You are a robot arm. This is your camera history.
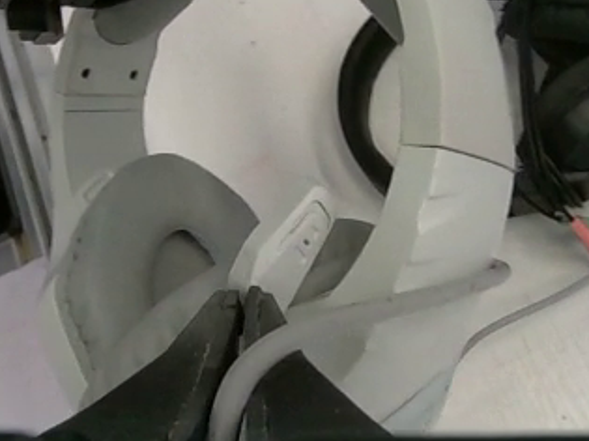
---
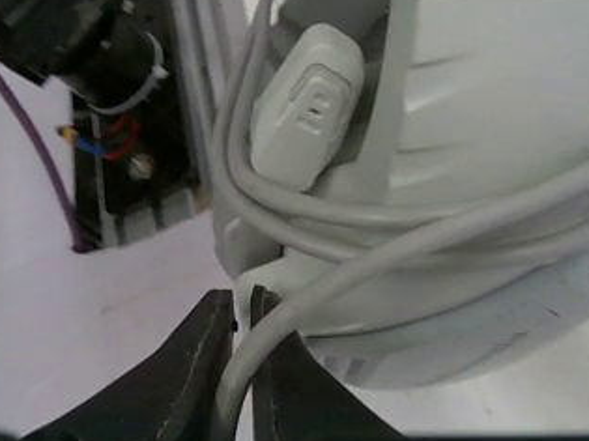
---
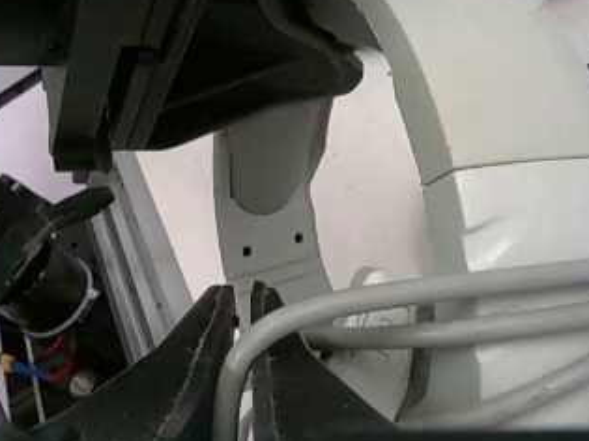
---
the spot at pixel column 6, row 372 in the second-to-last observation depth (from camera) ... 47.3 cm.
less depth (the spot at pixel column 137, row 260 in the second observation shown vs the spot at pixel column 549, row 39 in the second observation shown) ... The spot at pixel column 549, row 39 in the second observation shown.
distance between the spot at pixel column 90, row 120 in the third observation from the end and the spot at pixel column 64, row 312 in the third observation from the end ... 7.4 cm.
